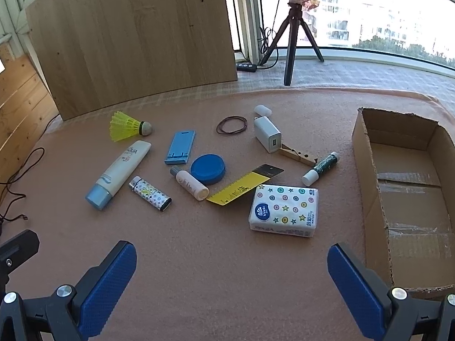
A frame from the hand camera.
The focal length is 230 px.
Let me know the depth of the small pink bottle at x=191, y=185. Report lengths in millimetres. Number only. 299
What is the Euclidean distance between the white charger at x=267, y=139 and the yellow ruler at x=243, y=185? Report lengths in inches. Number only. 3
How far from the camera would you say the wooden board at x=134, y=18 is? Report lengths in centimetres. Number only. 39
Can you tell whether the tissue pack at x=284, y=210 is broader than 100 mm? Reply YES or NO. NO
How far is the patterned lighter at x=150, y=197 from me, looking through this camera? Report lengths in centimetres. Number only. 31
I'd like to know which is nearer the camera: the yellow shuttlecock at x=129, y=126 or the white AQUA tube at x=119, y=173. white AQUA tube
